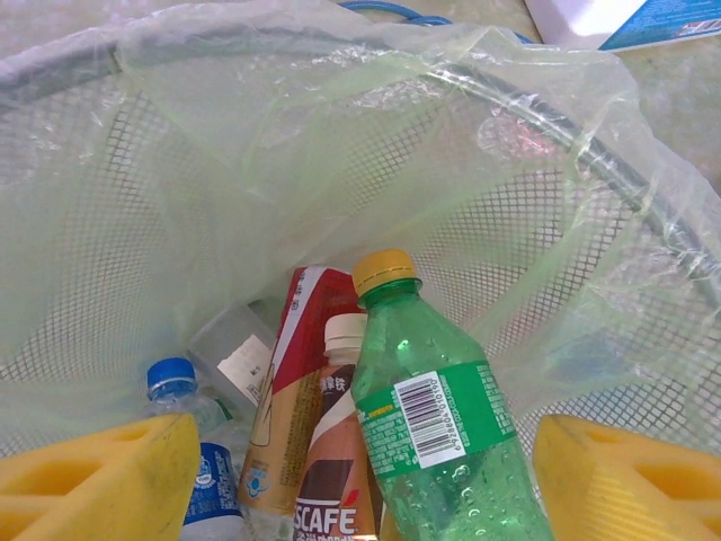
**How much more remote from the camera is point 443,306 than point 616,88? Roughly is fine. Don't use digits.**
one hundred ten millimetres

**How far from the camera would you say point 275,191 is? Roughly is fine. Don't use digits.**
one hundred sixty-three millimetres

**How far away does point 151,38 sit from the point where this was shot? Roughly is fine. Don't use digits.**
one hundred seven millimetres

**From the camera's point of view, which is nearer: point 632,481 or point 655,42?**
point 632,481

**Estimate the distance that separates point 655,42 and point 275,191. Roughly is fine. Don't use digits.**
five hundred fifty-nine millimetres

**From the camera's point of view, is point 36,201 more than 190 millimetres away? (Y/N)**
N

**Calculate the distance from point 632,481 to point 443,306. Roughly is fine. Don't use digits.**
one hundred seventy-six millimetres

